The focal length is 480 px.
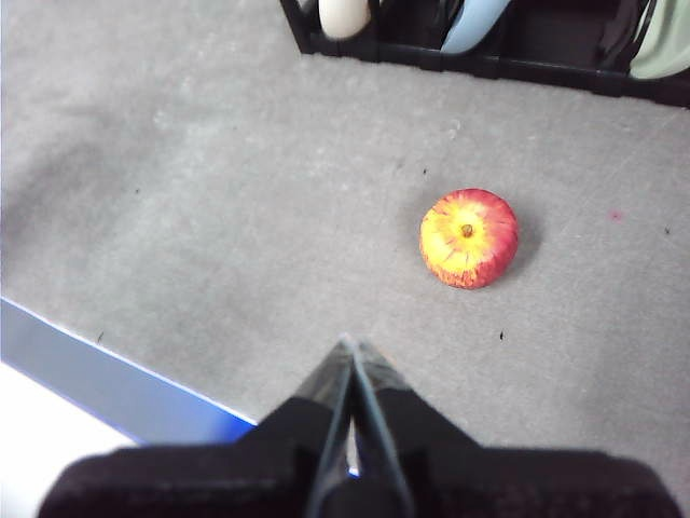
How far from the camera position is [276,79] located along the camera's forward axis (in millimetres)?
539

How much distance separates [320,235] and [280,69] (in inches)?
8.84

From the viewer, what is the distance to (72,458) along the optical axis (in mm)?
397

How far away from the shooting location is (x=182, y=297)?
17.36 inches

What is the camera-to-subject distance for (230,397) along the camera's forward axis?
390mm

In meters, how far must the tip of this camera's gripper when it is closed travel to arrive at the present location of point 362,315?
0.26

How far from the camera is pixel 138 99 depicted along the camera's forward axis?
577 millimetres

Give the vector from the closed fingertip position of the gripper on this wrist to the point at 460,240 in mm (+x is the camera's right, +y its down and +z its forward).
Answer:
(75, -38, 206)

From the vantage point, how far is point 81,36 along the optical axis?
66.5cm

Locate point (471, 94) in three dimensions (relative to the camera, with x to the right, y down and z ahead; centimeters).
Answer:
(11.3, -15.7, 46.9)

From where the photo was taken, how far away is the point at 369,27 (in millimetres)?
497

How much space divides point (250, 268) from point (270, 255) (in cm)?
2.1

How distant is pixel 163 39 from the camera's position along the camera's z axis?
2.027 feet

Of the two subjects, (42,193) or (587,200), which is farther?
(42,193)

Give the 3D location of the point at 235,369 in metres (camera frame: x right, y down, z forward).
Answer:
(-0.097, 0.092, 0.399)

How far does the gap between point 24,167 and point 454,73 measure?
49.8 centimetres

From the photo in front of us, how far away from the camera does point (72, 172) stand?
54.7 cm

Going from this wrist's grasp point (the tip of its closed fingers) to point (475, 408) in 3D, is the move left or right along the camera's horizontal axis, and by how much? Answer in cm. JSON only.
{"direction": "right", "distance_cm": 8.7}

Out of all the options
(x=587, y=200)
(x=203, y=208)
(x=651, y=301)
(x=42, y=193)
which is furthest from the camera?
(x=42, y=193)

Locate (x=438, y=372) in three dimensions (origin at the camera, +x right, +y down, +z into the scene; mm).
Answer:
(63, 86, 363)

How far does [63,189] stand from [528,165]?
485mm

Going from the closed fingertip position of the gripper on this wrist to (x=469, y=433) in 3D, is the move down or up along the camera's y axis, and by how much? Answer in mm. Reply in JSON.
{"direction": "down", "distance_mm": 97}

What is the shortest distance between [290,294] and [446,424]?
0.34 m

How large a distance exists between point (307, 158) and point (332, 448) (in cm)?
41.2

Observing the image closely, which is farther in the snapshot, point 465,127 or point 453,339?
point 465,127

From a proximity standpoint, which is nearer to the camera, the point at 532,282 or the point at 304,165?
the point at 532,282

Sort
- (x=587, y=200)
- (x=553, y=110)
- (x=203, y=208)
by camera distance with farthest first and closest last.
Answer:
(x=203, y=208)
(x=553, y=110)
(x=587, y=200)
